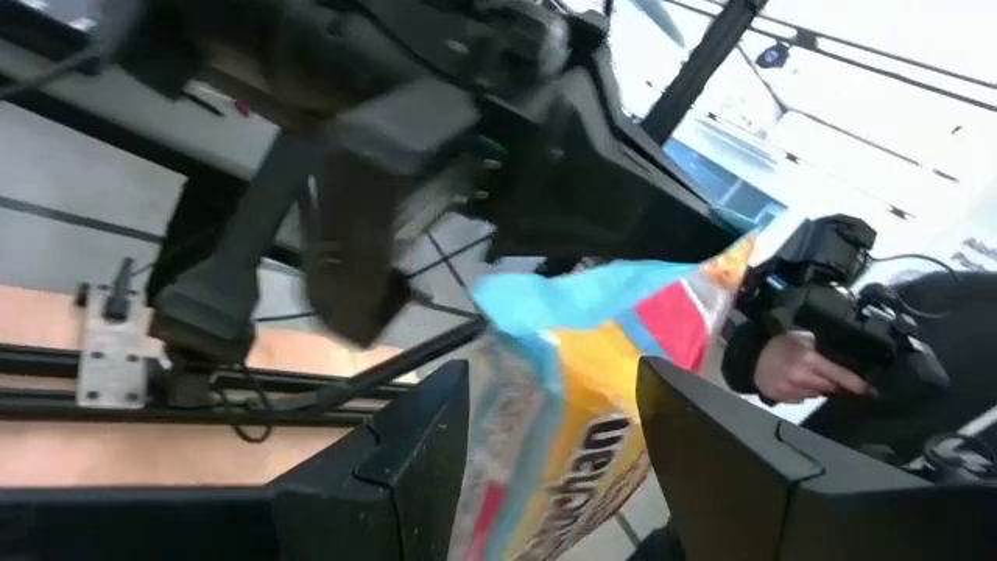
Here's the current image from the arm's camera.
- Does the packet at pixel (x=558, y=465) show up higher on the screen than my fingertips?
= no
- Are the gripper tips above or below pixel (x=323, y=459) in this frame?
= above
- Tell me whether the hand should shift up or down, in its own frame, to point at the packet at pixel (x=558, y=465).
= down
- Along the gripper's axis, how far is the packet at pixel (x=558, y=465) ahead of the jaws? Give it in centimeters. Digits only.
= 0.5
